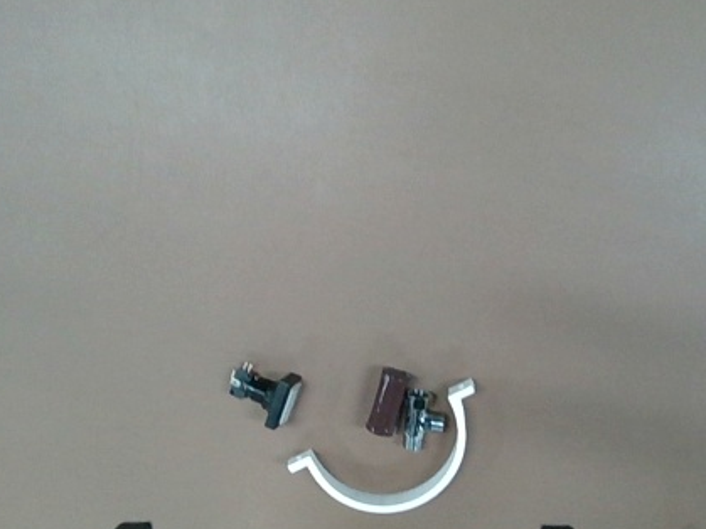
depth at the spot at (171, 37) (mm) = 610
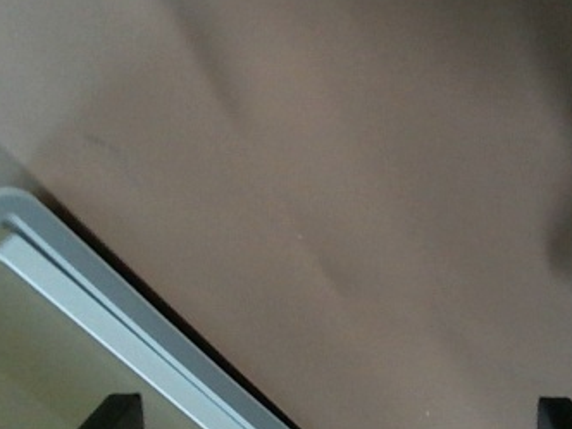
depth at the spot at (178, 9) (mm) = 177
